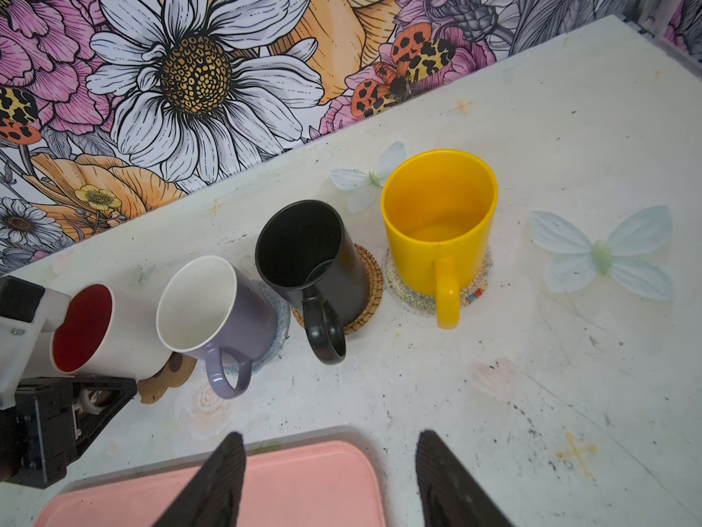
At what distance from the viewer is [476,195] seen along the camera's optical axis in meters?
0.245

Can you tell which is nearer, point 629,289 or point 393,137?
point 629,289

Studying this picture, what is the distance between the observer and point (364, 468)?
23.9 centimetres

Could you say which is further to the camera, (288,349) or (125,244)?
(125,244)

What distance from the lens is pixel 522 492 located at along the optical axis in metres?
0.214

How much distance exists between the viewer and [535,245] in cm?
29.6

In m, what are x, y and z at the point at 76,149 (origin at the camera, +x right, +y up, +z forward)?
(-0.414, 0.160, 0.422)

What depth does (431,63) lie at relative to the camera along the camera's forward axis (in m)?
0.441

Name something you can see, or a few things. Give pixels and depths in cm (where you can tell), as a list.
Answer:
- lavender cup (209, 314)
- tan paw-print coaster (170, 377): 32.9 cm
- black cup (309, 255)
- cream woven coaster (473, 292): 28.5 cm
- grey-blue coaster (281, 313): 32.9 cm
- yellow cup (436, 218)

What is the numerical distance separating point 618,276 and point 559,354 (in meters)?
0.083

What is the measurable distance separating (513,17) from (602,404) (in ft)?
1.444

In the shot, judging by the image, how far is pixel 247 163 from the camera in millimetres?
502

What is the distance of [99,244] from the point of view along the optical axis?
500 millimetres

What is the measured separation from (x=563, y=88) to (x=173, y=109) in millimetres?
498

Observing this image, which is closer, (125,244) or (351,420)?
(351,420)

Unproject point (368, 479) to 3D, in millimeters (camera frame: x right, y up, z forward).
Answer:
(13, -166, 236)

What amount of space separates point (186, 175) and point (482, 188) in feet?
1.545

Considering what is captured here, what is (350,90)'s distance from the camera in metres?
0.444
